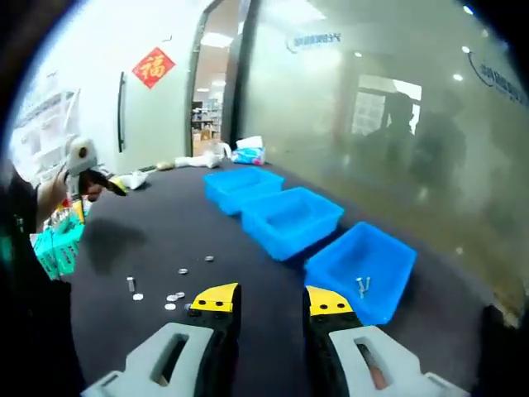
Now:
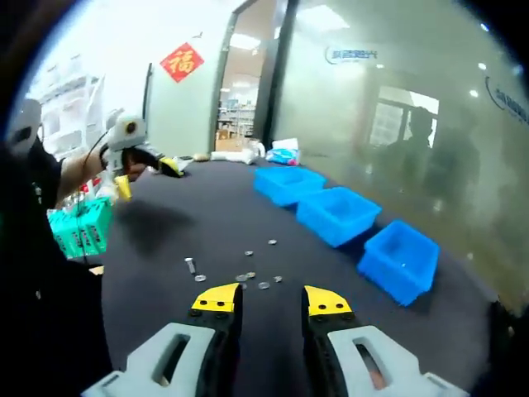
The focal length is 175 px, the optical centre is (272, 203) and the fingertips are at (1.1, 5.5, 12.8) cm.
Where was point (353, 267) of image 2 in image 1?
[299, 283]
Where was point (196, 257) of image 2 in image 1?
[138, 276]
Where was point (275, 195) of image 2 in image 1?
[223, 203]
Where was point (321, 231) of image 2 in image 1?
[265, 243]
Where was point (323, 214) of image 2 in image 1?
[263, 226]
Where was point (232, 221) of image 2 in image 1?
[177, 235]
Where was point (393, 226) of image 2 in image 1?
[356, 229]
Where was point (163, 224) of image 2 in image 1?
[117, 242]
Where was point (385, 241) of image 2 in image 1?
[346, 249]
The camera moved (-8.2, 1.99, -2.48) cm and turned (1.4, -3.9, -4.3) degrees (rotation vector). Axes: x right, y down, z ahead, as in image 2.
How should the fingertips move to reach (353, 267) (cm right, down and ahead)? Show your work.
Match in image 1: (299, 283)
Lens distortion: too large to triangulate
Estimated depth ≈ 24.0 cm
Right of the camera ≈ 12.6 cm
Down from the camera ≈ 10.0 cm
From the fingertips = (right, down, depth) - fingertips = (12.6, 10.0, 24.0) - (1.1, 5.5, 12.8) = (11.5, 4.5, 11.2) cm
Between the fingers? no
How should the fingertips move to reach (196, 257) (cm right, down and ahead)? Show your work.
Match in image 1: (138, 276)
Lens distortion: too large to triangulate
Estimated depth ≈ 21.5 cm
Right of the camera ≈ -10.5 cm
Down from the camera ≈ 7.4 cm
From the fingertips = (right, down, depth) - fingertips = (-10.5, 7.4, 21.5) - (1.1, 5.5, 12.8) = (-11.6, 1.9, 8.7) cm
Between the fingers? no
